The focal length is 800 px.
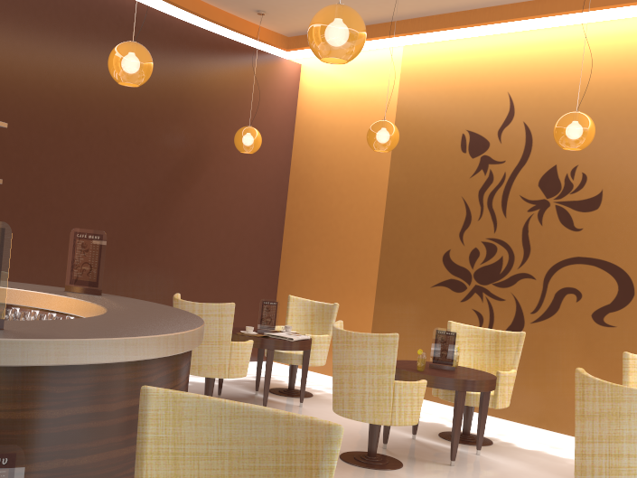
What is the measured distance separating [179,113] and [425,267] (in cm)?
308

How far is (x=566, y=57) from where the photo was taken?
776cm

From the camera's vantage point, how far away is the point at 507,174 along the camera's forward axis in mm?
8040

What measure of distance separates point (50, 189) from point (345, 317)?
12.1 ft

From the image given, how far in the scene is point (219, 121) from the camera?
9.04 m

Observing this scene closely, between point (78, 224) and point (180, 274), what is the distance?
1.54 metres

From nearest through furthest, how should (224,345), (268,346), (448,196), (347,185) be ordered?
(224,345) < (268,346) < (448,196) < (347,185)

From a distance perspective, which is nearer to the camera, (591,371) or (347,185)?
(591,371)

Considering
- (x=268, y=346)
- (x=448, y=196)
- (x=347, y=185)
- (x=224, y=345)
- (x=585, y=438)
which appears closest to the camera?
(x=585, y=438)

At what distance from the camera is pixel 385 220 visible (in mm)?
8968

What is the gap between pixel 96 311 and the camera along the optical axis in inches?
175

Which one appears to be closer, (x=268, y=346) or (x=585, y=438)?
(x=585, y=438)

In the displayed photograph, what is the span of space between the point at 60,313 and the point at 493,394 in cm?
385

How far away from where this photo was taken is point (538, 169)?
7834mm

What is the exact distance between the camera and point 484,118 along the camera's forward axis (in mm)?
8265

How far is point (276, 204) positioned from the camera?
9844 millimetres

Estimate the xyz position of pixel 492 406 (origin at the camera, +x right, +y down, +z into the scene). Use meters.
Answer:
(1.50, 1.44, 6.93)

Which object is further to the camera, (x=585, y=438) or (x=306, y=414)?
(x=306, y=414)

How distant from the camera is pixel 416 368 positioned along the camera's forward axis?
647cm

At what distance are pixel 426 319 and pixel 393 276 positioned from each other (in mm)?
630

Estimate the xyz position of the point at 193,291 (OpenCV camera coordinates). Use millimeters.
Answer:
(-1400, 588, 8911)

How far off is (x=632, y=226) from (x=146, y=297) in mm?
4750

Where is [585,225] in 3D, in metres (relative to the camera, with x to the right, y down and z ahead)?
(2.42, -0.12, 7.47)
